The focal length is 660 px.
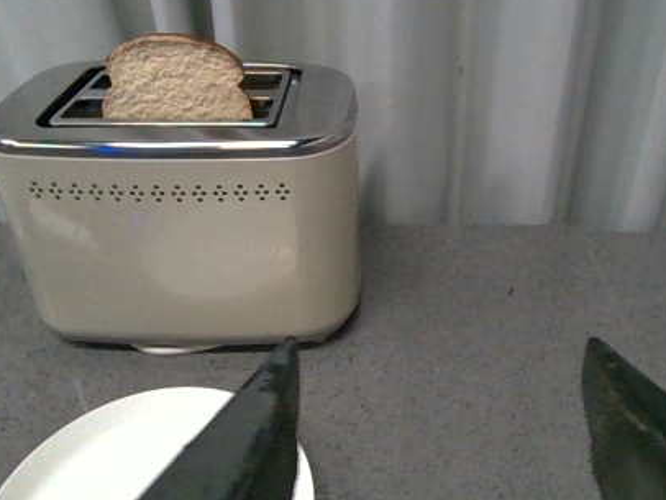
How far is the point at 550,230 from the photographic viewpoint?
650 millimetres

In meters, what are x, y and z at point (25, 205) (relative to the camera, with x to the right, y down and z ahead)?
(-0.203, -0.030, 0.444)

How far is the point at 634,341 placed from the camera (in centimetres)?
50.7

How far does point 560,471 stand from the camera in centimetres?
41.2

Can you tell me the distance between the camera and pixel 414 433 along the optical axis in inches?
17.47

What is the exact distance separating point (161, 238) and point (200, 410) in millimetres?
120

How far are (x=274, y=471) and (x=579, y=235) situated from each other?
24.15 inches

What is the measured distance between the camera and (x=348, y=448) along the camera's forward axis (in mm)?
436

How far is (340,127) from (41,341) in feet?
0.987

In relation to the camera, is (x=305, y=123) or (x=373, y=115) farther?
(x=373, y=115)

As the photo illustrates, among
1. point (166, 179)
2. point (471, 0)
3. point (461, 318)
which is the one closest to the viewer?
point (166, 179)

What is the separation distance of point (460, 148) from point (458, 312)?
205 millimetres

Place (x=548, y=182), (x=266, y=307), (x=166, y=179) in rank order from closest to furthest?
(x=166, y=179), (x=266, y=307), (x=548, y=182)

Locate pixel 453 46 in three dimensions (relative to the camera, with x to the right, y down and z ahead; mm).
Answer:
(116, -196, 611)

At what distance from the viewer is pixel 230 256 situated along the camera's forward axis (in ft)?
1.490

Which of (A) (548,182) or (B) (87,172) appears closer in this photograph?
(B) (87,172)

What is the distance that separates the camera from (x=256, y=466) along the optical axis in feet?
0.253

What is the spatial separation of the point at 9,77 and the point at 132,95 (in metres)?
0.240

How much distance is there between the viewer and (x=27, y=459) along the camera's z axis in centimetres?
41.7

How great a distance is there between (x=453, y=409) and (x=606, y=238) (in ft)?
0.928

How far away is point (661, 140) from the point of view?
0.602 meters

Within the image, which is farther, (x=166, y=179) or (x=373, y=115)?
(x=373, y=115)

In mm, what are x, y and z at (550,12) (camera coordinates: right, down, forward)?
(188, -206, 541)
